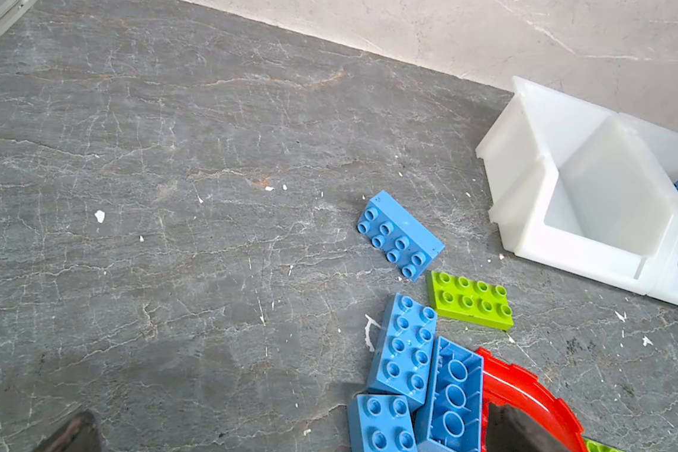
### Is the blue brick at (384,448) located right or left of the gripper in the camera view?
right

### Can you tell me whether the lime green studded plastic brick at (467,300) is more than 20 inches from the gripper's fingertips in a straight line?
no

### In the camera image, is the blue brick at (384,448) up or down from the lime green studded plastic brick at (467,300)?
down

